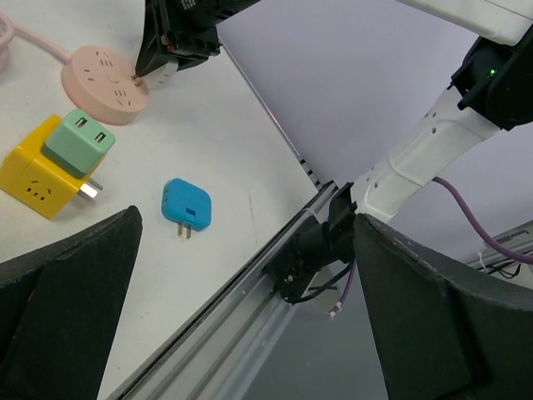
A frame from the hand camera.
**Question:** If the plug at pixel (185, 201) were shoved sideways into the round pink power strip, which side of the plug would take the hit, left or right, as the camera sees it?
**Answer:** left

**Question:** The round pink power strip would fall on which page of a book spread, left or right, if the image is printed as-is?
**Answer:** left

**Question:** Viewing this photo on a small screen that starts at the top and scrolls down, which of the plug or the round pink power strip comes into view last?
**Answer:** the plug

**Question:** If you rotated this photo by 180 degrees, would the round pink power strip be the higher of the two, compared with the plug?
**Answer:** no

